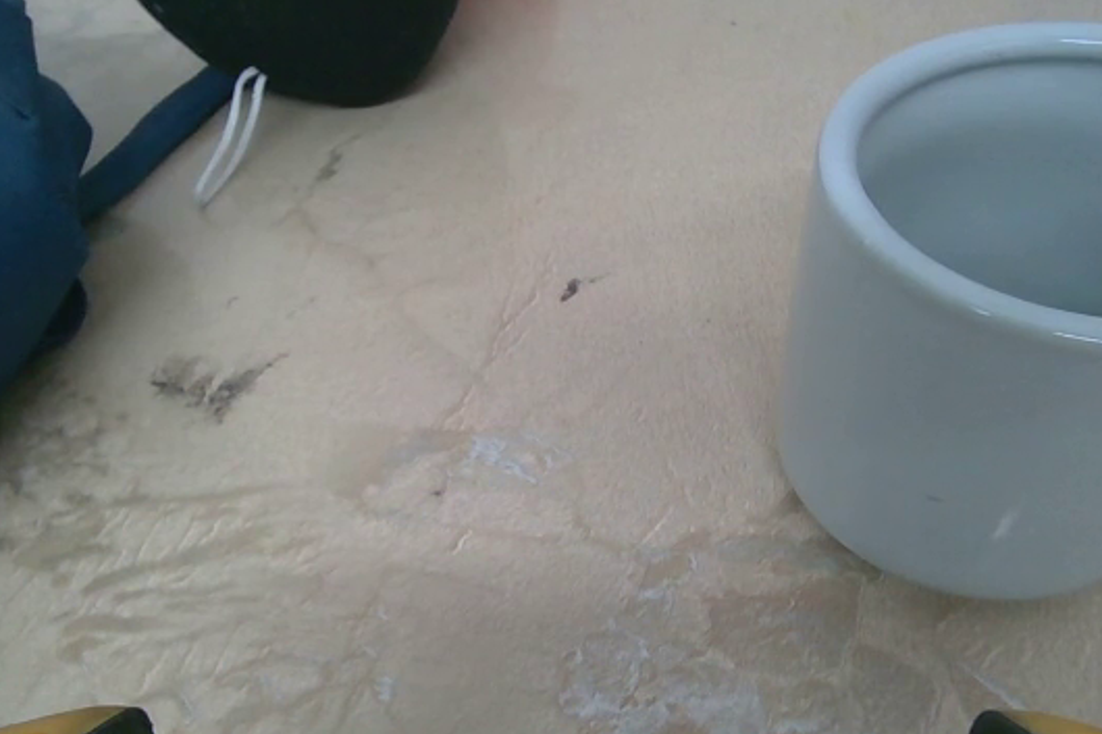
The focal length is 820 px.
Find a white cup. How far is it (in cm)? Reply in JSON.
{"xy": [1024, 312], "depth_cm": 10.0}
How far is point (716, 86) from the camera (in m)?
0.266
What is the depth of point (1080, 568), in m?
0.140
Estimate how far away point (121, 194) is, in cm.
26.6
